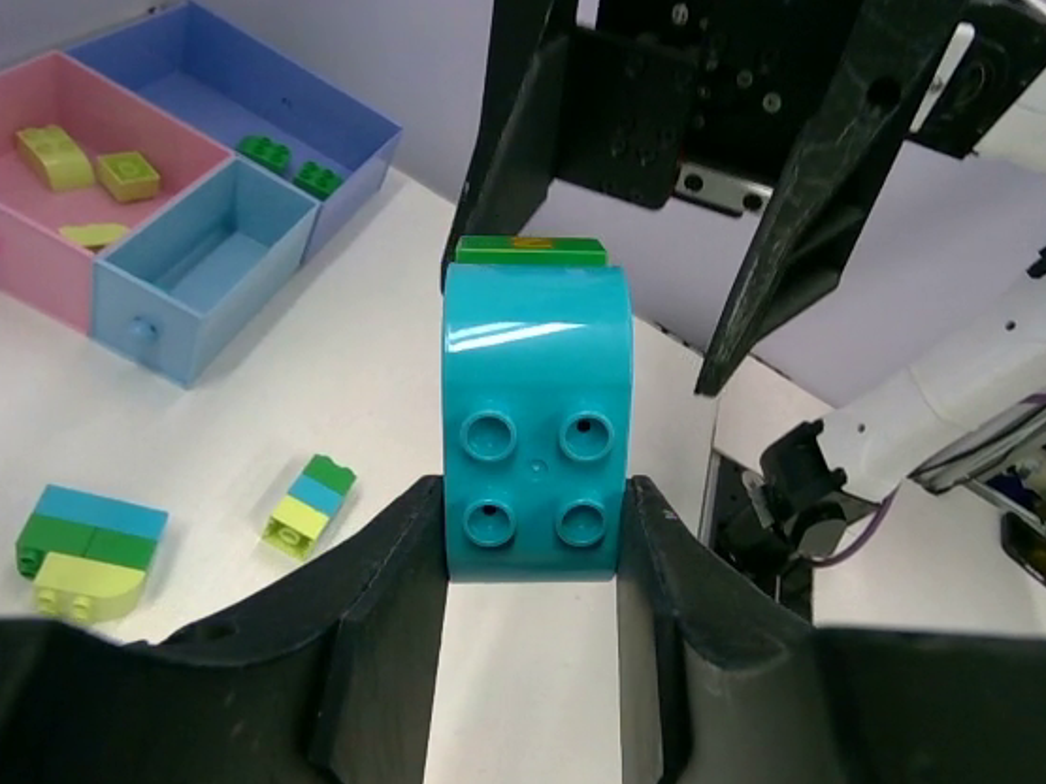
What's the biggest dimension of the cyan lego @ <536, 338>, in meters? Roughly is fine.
0.05 m
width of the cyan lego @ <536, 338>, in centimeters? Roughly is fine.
3 cm
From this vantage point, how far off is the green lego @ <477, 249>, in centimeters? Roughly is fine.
14 cm
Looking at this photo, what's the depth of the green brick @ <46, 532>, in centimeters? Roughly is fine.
38 cm
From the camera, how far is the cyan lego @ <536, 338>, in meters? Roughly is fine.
0.12 m
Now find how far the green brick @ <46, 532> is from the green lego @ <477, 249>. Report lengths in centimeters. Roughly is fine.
37 cm
